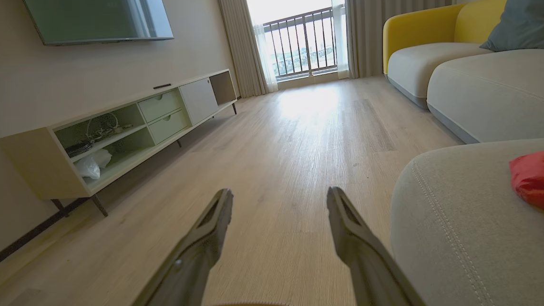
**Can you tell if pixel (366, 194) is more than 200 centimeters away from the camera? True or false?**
false

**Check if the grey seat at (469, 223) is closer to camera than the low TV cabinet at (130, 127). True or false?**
true

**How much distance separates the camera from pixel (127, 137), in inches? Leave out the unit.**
62.2

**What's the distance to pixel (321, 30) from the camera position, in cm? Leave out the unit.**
326.0

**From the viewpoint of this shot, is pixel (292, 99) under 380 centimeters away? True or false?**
true

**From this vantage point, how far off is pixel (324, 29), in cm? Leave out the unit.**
325.3

